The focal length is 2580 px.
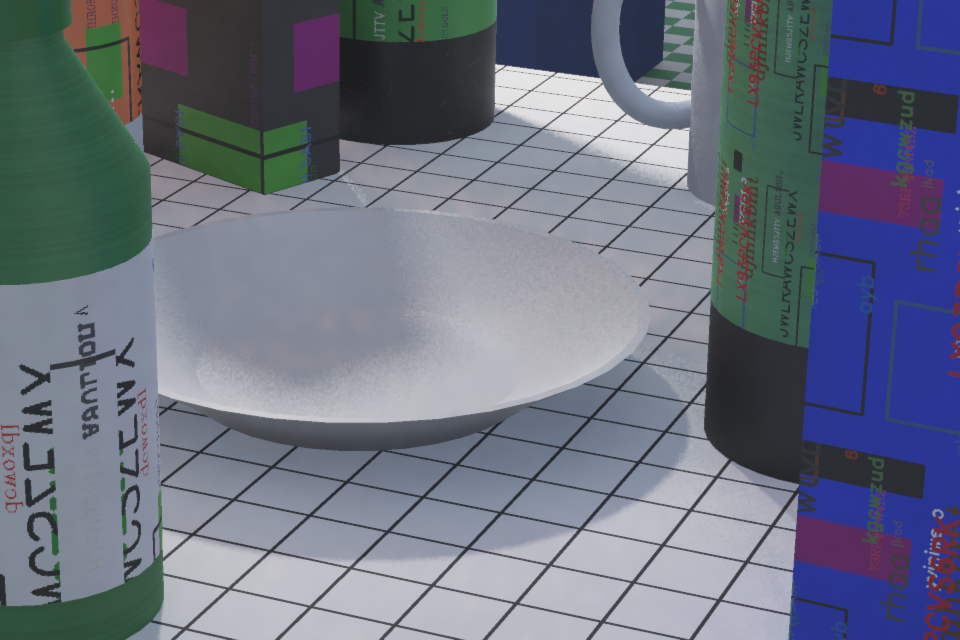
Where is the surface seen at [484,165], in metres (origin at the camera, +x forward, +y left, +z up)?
(0.949, -0.002, 0.057)

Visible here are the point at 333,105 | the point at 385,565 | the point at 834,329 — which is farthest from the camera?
the point at 333,105

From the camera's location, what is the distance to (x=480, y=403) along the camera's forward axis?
73.7 cm

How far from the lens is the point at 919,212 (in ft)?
1.792

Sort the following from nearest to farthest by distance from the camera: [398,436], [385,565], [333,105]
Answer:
[385,565] < [398,436] < [333,105]

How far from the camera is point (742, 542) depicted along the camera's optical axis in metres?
0.667

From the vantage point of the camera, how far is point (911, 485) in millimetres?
568

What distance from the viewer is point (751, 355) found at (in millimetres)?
697

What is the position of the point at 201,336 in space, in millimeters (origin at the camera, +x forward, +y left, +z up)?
(776, 84, -5)

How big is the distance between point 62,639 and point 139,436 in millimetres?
51

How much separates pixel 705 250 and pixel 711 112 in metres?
0.059

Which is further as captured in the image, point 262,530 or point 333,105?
point 333,105

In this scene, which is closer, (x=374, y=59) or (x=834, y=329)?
(x=834, y=329)

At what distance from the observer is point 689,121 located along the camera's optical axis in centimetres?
92.2

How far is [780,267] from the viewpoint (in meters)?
0.682

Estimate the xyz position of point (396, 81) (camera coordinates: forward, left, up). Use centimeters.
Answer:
(96.0, 3.1, 8.9)

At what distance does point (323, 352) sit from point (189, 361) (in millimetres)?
40

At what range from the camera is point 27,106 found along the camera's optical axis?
56.7 centimetres

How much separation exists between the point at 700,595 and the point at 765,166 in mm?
116

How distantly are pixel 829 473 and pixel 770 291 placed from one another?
0.117 m

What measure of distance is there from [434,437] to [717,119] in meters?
0.235

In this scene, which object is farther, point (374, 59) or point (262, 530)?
point (374, 59)

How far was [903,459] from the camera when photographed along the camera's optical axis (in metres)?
0.567
